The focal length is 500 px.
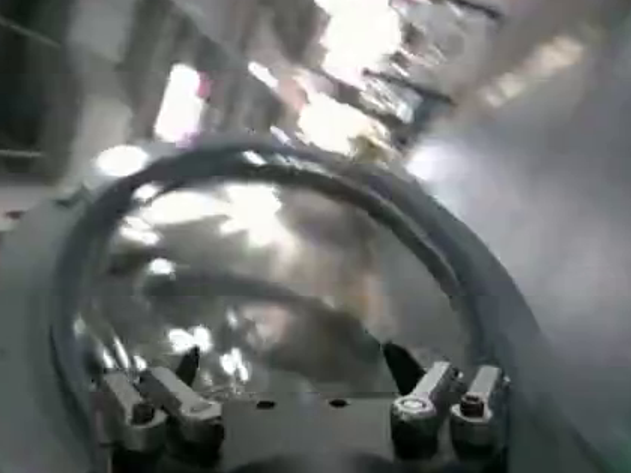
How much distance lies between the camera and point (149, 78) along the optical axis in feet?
20.914

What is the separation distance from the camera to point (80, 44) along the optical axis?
16.597 ft

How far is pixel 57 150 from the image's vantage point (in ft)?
16.682

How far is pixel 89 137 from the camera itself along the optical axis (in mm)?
5377

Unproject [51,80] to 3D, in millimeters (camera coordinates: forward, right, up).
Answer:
(4908, -2728, 1616)

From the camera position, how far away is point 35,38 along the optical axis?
479.1 centimetres

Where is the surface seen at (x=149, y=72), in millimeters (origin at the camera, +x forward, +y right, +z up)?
(6349, -2183, 2145)

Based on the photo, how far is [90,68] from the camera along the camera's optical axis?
5.201 metres

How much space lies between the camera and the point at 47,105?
4.972 metres

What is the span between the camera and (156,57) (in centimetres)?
630.4

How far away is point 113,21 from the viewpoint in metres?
5.460
